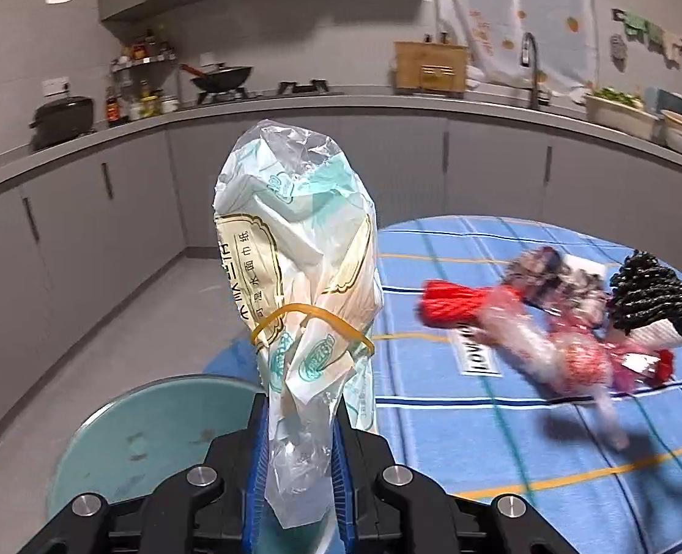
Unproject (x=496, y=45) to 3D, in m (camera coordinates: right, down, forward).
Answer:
(0.851, -1.232, 1.606)

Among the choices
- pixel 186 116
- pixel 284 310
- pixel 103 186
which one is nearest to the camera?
pixel 284 310

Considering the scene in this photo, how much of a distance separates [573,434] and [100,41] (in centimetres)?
250.0

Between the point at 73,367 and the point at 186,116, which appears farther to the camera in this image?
the point at 186,116

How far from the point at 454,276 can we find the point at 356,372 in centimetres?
33.6

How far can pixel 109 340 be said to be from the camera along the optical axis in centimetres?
128.1

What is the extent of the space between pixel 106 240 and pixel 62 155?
16.00 inches

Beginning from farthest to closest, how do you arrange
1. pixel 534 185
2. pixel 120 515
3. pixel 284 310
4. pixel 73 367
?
pixel 534 185 → pixel 73 367 → pixel 284 310 → pixel 120 515

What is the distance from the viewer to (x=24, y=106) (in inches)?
46.12

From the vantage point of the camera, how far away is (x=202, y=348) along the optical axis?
4.149ft

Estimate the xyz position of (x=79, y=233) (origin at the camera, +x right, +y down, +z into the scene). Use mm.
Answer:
(-928, -178, 1115)

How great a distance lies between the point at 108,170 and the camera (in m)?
1.229

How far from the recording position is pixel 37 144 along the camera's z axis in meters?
1.259

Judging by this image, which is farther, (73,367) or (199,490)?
(73,367)

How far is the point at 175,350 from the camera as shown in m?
1.252

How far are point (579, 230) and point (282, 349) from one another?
1.683 meters

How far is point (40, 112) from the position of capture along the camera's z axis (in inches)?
43.61

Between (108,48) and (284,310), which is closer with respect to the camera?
(284,310)

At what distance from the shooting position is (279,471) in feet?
0.349

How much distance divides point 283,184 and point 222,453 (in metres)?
0.100

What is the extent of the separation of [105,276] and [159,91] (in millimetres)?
1377

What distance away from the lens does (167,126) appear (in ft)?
5.069

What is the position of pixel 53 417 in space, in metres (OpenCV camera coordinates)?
(-0.930, 0.445, 0.904)
